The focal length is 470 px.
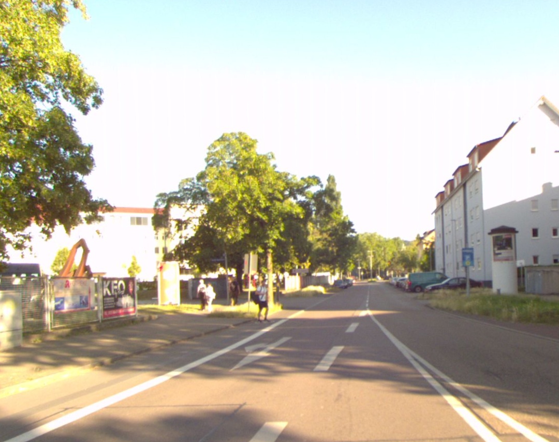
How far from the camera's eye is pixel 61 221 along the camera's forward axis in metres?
17.3

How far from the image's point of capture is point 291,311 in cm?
2565

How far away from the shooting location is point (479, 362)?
335 inches

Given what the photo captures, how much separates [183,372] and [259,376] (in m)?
1.76

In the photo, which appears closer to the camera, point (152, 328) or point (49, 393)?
point (49, 393)

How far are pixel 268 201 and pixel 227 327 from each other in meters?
11.3

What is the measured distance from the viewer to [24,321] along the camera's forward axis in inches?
532

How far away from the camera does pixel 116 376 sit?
9368 mm

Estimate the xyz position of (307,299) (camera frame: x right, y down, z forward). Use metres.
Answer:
(2.38, 6.30, 37.12)

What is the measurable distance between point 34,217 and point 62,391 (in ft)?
40.0

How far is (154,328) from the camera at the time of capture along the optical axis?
1759cm

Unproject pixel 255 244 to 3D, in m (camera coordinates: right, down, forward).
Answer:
(-1.13, 1.39, 26.44)

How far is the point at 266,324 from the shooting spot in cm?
1897

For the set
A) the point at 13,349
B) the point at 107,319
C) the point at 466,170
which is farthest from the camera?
the point at 466,170

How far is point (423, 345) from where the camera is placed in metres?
10.9

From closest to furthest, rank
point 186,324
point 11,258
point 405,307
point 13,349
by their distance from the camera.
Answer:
point 13,349
point 11,258
point 186,324
point 405,307

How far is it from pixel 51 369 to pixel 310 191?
56.0 feet

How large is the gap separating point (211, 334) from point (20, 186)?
7.49 m

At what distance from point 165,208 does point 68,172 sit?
1143 inches

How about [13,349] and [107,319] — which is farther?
[107,319]

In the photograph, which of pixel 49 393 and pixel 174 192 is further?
pixel 174 192

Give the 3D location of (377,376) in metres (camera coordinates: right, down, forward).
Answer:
(1.70, 2.67, 7.68)

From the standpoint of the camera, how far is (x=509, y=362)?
8391 millimetres
